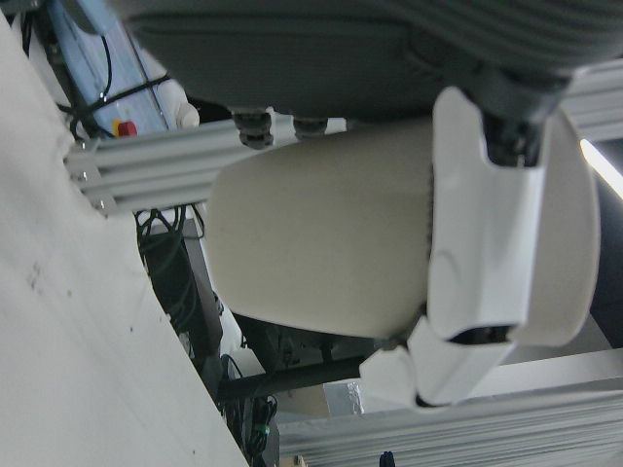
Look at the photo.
Input: distance from camera to point (20, 335)?
(A) 6.9 inches
(B) 36.5 inches
(C) 21.0 inches
(D) 12.1 inches
Output: D
Input: What is the depth value of point (251, 422)?
(A) 66.4 inches
(B) 37.6 inches
(C) 21.3 inches
Output: B
Input: Is point (451, 275) nearer to the camera than point (446, 17), or the other way round?
(A) point (451, 275)
(B) point (446, 17)
Output: B
